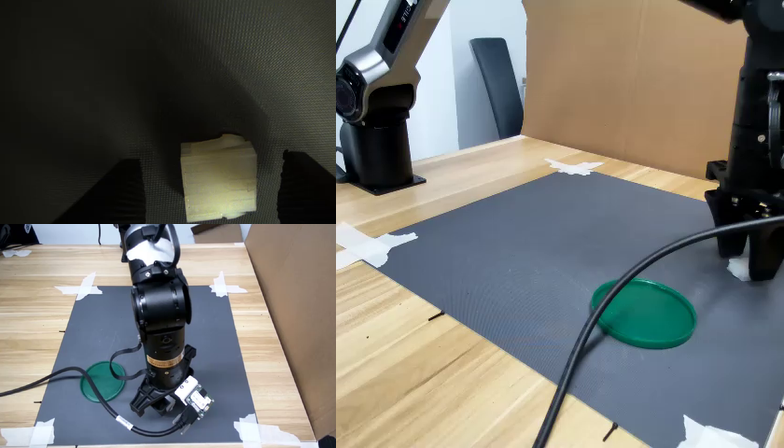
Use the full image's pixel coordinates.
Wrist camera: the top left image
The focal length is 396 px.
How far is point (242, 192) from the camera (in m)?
0.130
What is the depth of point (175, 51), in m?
0.133
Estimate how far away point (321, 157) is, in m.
0.153
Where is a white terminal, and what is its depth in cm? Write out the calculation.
Position in the image: (219, 179)
Edges: (182, 181), (257, 173)
Size in pixels = √((257 − 182)² + (181 − 173)²) = 75 px
Physical size ≈ 2.4 cm
Distance = focal length × physical size ÷ size in pixels = 396 × 2.4 ÷ 75 = 12.7 cm
